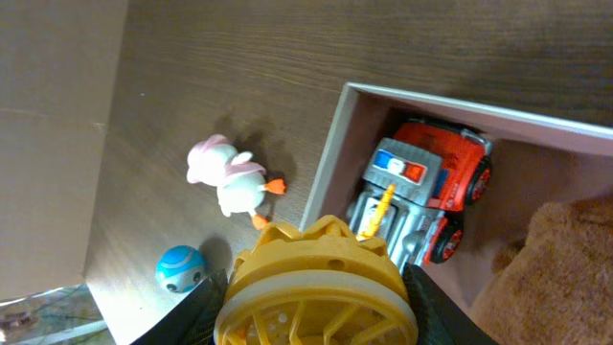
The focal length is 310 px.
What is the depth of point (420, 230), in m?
0.176
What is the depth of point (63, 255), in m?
0.728
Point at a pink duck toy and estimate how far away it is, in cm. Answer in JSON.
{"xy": [222, 168], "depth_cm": 34.7}
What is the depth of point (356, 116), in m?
0.186
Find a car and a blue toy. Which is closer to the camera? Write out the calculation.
Car: at (433, 161), depth ≈ 16.8 cm
Blue toy: at (179, 269), depth ≈ 37.7 cm
Depths: 16.8 < 37.7
Closer: car
